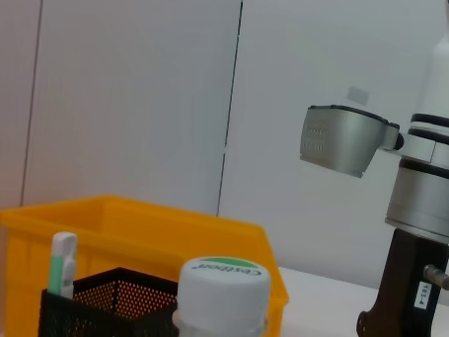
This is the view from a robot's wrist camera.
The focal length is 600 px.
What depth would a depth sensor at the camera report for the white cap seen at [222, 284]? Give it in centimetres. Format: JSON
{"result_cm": 19.8}
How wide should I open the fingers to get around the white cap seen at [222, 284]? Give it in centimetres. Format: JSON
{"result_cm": 3.1}
